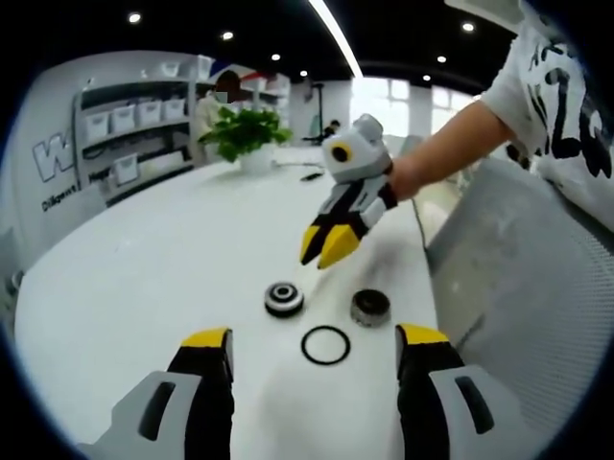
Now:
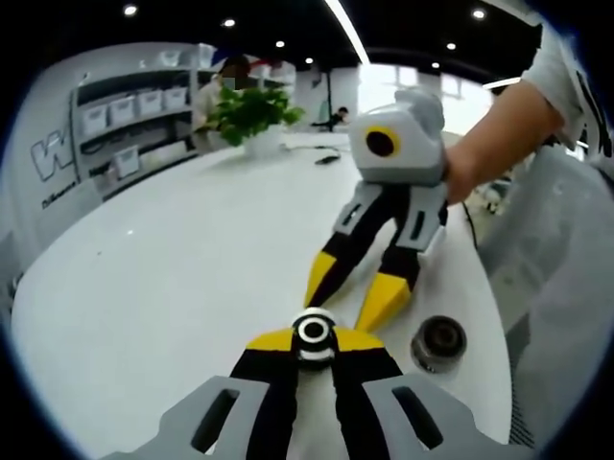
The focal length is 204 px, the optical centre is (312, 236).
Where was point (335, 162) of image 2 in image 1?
[318, 178]
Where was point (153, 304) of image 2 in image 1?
[172, 283]
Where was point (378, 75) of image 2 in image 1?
[370, 88]
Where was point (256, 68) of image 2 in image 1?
[251, 81]
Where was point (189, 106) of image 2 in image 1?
[187, 118]
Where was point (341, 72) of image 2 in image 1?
[333, 85]
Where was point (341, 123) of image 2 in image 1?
[332, 136]
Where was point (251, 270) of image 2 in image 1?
[246, 260]
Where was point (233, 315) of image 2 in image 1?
[232, 287]
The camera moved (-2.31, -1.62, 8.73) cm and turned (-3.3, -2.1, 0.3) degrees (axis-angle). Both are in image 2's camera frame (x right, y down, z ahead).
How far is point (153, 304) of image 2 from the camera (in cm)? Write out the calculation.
Same point in image 1: (172, 283)
Lens distortion: too large to triangulate
Depth ≈ 15.3 cm
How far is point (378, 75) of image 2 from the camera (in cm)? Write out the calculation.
Same point in image 1: (370, 88)
Lens distortion: too large to triangulate
Depth ≈ 353.5 cm
